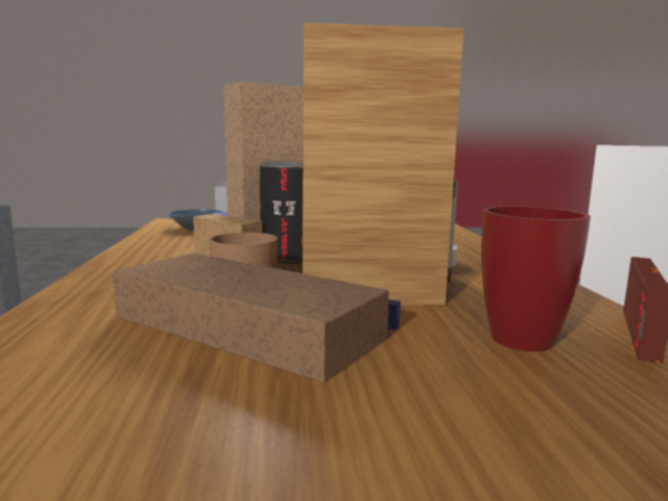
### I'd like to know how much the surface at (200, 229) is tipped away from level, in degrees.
90

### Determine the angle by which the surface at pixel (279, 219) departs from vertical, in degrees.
0

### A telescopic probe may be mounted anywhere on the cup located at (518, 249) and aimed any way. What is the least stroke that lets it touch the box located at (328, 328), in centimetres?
6

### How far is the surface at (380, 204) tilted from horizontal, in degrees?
90

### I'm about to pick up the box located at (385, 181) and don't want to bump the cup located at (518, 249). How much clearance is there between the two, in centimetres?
5

